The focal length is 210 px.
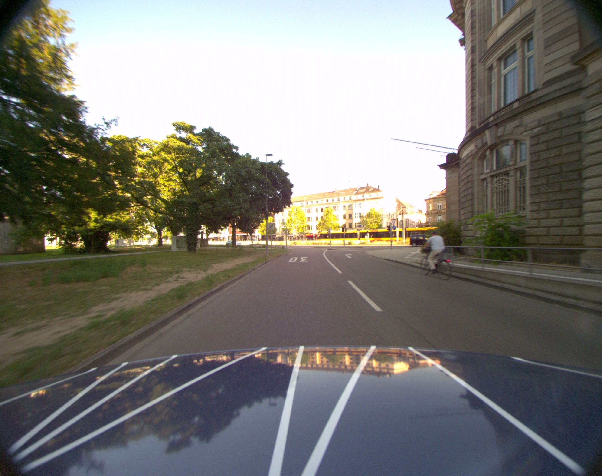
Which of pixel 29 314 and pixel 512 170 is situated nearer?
pixel 29 314

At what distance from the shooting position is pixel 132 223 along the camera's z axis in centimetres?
2141

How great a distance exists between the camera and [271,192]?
53.7 ft

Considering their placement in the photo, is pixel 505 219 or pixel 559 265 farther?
pixel 505 219

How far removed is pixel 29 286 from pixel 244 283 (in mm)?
6187

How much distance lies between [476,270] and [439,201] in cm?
6589

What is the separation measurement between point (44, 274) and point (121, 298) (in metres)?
5.44

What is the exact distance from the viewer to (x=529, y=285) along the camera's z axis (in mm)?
5552

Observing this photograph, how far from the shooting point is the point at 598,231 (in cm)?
615

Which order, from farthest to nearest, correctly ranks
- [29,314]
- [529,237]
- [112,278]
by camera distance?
1. [529,237]
2. [112,278]
3. [29,314]

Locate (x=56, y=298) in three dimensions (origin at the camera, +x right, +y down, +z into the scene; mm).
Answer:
(-6433, 1528, 5542)

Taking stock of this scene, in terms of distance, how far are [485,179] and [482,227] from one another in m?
2.53

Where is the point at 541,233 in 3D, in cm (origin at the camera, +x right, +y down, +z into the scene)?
(976, -26, 863)

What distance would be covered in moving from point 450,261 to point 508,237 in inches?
182

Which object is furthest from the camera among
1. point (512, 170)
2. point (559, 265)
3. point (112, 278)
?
point (512, 170)

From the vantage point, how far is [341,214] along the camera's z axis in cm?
7878

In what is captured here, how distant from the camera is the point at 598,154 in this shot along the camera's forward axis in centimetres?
612

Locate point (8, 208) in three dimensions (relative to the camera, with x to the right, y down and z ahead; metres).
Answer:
(-9.08, -0.99, 6.54)

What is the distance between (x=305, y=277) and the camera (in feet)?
29.0

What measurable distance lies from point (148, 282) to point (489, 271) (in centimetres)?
1270

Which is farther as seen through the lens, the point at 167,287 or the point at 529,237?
the point at 529,237

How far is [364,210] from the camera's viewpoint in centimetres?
7324

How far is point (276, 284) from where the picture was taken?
772 cm
